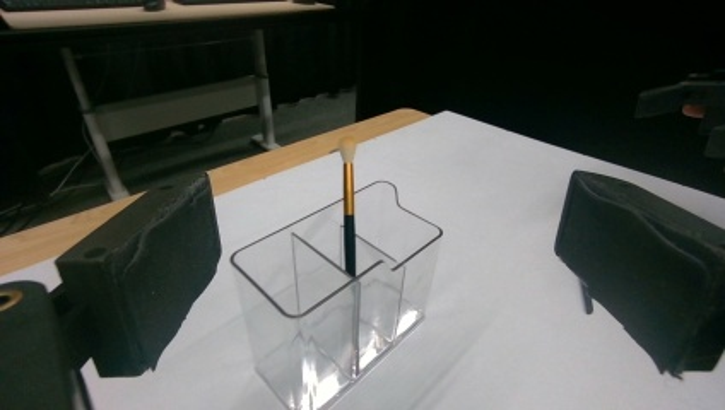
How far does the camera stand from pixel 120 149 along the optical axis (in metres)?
1.959

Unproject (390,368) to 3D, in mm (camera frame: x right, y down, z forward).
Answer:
(20, 116, 263)

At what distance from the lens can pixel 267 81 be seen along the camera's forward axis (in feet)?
6.075

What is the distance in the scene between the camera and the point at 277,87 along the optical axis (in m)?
2.504

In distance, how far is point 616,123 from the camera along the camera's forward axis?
2.746 ft

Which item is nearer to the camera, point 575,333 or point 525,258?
point 575,333

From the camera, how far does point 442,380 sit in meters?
0.256

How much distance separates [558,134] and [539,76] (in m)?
0.161

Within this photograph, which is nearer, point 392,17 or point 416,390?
point 416,390

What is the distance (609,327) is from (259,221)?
0.338 metres

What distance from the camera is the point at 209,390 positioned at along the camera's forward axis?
244mm

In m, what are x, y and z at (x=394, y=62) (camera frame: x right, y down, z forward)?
(0.123, -0.556, 1.439)

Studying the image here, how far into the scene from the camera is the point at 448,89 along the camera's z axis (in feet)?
4.110

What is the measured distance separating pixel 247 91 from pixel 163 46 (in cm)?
44.6

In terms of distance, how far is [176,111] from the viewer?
1.676 metres

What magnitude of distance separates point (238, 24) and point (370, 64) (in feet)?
1.878

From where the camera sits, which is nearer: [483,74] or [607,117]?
[607,117]
